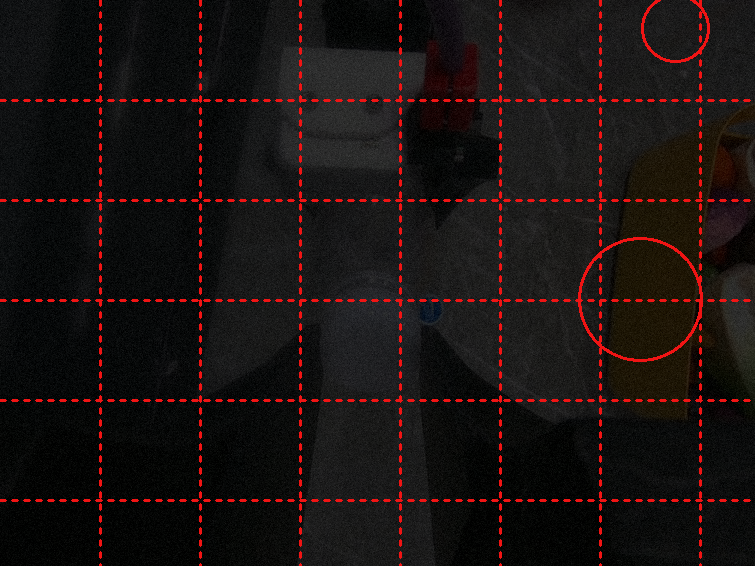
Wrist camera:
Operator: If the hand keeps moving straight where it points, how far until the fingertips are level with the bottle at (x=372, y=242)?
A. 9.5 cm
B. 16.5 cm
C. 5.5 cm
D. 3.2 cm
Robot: C
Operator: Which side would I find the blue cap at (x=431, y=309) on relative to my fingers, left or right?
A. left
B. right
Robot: B
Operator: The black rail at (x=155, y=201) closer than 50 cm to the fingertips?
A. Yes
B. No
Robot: A
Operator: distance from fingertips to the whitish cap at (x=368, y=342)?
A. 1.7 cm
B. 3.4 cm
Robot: A
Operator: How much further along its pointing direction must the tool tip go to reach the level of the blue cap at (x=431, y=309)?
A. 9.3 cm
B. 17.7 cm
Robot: B
